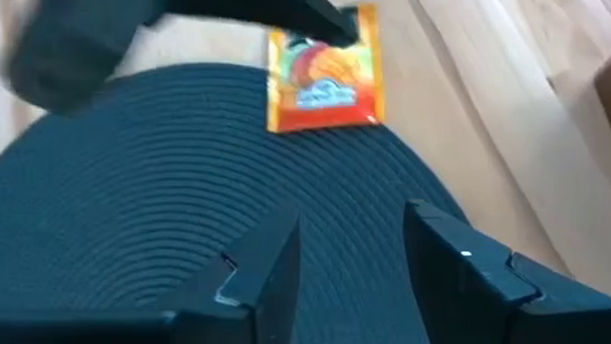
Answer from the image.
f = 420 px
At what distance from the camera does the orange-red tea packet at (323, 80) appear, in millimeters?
About 239 millimeters.
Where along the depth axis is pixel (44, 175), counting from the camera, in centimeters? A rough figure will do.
About 29 centimeters.
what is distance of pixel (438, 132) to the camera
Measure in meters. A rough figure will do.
About 0.22 meters.
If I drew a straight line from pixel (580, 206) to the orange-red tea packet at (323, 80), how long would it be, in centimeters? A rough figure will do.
About 15 centimeters.
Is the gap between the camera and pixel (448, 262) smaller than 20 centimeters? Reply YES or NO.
YES.
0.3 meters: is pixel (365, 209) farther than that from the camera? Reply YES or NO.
NO.
